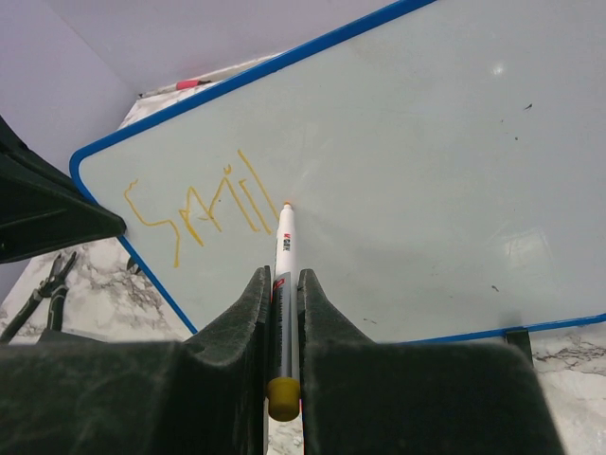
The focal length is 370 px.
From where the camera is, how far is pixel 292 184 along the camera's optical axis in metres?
0.213

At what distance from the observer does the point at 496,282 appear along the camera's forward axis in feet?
0.752

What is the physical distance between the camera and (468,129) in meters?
0.183

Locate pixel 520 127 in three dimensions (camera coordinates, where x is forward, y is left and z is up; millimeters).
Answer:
(179, -104, 50)

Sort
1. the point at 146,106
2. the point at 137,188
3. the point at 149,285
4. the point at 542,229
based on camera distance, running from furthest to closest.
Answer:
the point at 146,106
the point at 149,285
the point at 137,188
the point at 542,229

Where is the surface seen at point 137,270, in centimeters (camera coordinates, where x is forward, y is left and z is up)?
(47.3, 21.5, -5.2)

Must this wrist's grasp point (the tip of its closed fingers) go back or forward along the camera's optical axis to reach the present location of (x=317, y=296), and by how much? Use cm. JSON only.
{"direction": "back", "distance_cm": 3.4}

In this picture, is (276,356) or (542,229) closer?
(276,356)

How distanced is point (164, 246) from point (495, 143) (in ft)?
0.699

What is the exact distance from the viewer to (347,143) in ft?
0.639

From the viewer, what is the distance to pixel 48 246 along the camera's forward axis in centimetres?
24.2

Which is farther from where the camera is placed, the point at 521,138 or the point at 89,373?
the point at 521,138

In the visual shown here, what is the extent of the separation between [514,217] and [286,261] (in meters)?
0.135

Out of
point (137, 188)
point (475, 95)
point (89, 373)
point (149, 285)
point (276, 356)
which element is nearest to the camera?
point (89, 373)

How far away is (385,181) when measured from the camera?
204 millimetres

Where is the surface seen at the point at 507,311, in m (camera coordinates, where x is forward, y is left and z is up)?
(0.241, -0.131, -0.053)

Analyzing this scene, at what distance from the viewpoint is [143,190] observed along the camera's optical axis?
0.763ft

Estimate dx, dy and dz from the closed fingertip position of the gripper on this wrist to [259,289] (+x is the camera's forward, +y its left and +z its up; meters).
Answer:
(-0.028, 0.009, 0.000)

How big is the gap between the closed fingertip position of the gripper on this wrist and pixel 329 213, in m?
0.079

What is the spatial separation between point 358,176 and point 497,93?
0.253ft

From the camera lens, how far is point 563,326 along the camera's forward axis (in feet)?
0.793

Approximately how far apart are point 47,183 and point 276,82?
161 millimetres

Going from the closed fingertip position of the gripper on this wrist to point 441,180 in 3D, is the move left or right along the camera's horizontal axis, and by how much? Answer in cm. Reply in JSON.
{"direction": "right", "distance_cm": 7.9}

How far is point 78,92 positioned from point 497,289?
0.813m

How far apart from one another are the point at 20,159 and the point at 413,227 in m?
0.248

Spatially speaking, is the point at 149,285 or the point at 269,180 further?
the point at 149,285

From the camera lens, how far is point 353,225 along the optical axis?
0.727ft
